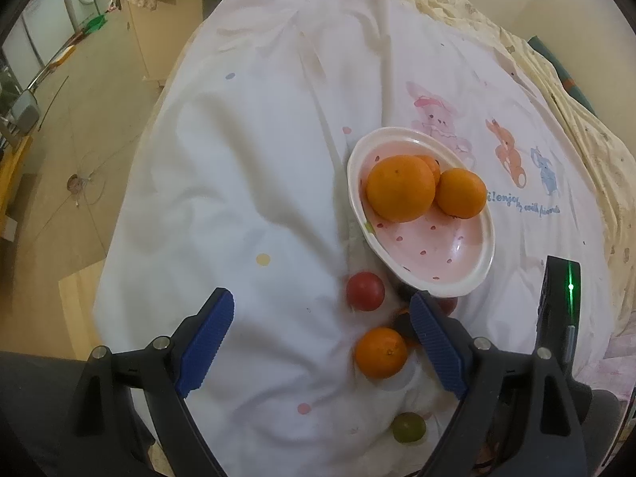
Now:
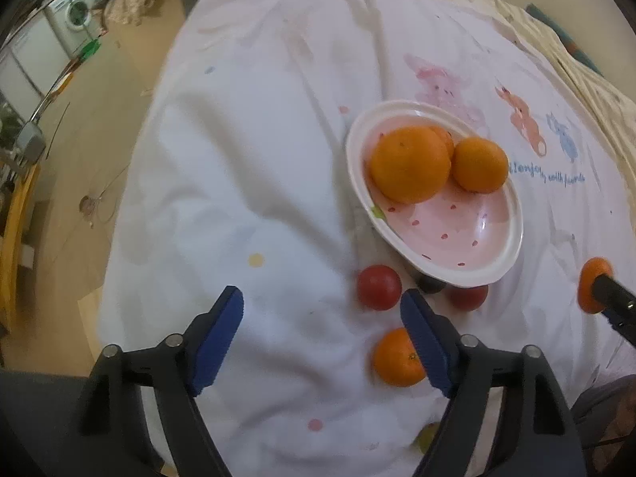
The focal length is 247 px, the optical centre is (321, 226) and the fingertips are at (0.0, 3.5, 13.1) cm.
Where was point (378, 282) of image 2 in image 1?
[365, 287]
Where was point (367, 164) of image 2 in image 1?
[363, 183]
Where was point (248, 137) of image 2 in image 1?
[263, 147]
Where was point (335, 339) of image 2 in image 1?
[325, 334]
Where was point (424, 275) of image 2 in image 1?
[404, 285]
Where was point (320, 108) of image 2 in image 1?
[327, 127]
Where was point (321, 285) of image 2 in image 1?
[317, 286]
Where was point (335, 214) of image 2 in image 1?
[333, 225]
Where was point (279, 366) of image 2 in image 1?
[275, 355]
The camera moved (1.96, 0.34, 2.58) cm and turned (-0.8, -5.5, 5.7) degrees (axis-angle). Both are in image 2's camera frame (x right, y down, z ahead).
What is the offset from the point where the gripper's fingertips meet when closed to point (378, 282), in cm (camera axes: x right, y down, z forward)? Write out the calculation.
Same point in image 1: (365, 287)
Lens distortion: small
Corrected for the turn = (365, 287) rotated by (0.8, 5.5, -5.7) degrees = (396, 279)
Shift in x = 396 - 378 = 18 px
Pixels from centre = 396 - 321 = 75 px
Depth = (focal length · move right - pixels from centre · move ahead) / shift = (247 · 1.96 - 75 · 2.58) / 18 = (484.12 - 193.5) / 18 = 290.62 / 18 = 16.1 cm
Right of the camera ≈ 3.9 cm
Down from the camera ≈ 3.8 cm
From the fingertips = (right, down, depth) - fingertips = (3.9, 3.8, 16.1) - (0.0, 3.5, 13.1) = (3.9, 0.3, 3.0) cm
Between the fingers? no
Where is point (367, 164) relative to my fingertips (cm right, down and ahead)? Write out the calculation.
Same point in image 1: (363, 183)
Lens distortion: small
Corrected for the turn = (363, 183) rotated by (0.8, 5.5, -5.7) degrees = (383, 173)
Shift in x = 383 - 367 = 16 px
Pixels from centre = 383 - 321 = 62 px
Depth = (focal length · move right - pixels from centre · move ahead) / shift = (247 · 1.96 - 62 · 2.58) / 16 = (484.12 - 159.96) / 16 = 324.16 / 16 = 20.3 cm
Right of the camera ≈ 3.9 cm
Down from the camera ≈ -5.3 cm
From the fingertips = (right, down, depth) - fingertips = (3.9, -5.3, 20.3) - (0.0, 3.5, 13.1) = (3.9, -8.8, 7.2) cm
Between the fingers? no
